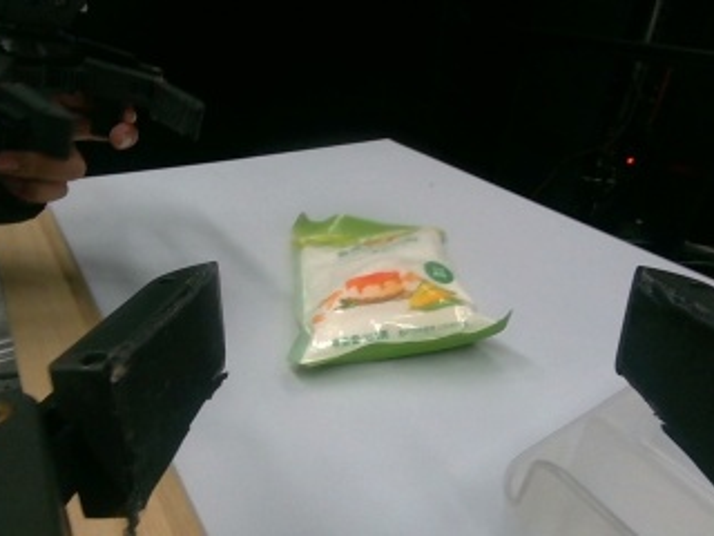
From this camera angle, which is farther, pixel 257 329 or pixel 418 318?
pixel 257 329

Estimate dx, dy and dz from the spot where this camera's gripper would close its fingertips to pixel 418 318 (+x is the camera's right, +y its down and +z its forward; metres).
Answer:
(0.029, 0.027, 0.214)

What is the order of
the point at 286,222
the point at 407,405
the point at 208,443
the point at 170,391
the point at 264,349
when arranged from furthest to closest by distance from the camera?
the point at 286,222 → the point at 264,349 → the point at 407,405 → the point at 208,443 → the point at 170,391

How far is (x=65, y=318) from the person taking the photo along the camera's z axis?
1.214ft

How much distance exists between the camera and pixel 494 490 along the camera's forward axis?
0.830 ft

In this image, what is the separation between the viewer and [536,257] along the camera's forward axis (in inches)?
19.12

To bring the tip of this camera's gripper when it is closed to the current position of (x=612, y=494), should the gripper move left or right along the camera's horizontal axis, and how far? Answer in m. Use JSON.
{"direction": "right", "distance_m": 0.104}

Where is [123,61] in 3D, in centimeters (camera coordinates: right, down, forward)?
(-15.7, -13.9, 33.0)

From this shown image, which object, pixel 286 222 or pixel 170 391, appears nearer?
pixel 170 391

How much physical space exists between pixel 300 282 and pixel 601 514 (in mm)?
295

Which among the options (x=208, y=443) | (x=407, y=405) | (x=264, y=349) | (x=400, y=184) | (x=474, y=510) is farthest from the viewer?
(x=400, y=184)

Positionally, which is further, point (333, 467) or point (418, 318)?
point (418, 318)

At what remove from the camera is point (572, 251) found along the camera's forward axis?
50.4 cm

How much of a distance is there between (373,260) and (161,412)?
320 mm

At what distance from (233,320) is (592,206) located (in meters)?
1.915

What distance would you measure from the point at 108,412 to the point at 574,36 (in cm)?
141.9

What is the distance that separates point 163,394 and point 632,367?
0.267ft

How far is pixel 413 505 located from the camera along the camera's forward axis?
0.797 ft

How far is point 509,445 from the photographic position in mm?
278

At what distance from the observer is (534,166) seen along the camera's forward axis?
1658 mm

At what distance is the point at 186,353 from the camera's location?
81 mm

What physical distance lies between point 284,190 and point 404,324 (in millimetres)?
323

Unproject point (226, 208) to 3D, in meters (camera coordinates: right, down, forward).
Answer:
(-0.143, -0.065, 0.538)

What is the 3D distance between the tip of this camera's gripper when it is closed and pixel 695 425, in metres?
0.059

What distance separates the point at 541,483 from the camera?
0.544ft

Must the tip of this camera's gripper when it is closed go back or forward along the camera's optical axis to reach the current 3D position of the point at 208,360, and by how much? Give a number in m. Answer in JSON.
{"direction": "back", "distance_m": 0.022}

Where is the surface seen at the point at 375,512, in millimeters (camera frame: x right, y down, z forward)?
(10, 121, 239)
